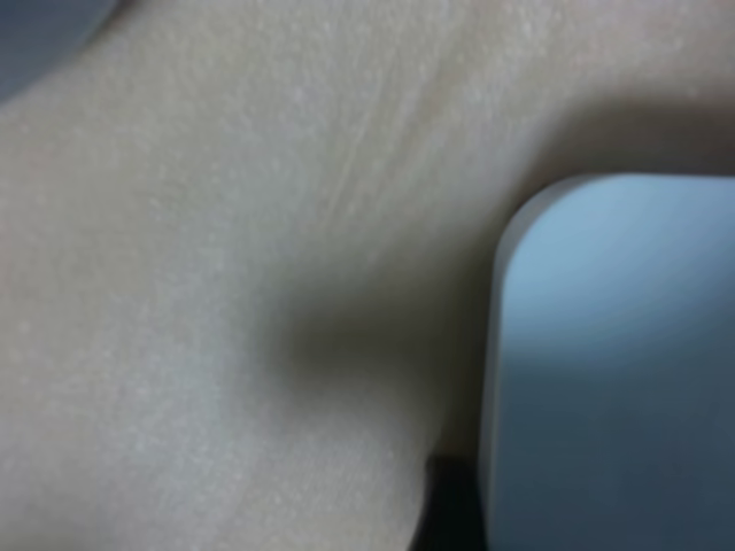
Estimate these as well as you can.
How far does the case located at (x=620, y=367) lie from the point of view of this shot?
Maybe 0.094 meters.
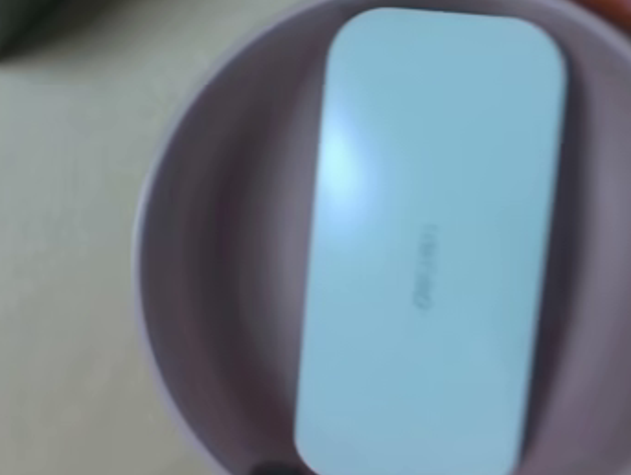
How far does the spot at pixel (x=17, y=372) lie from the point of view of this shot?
Maybe 0.346 meters.
